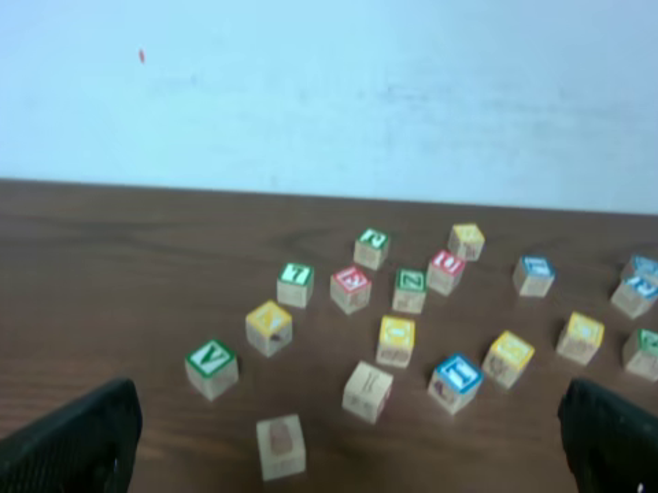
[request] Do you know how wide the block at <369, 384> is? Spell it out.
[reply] Three centimetres
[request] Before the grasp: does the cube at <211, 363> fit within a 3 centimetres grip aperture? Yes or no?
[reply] No
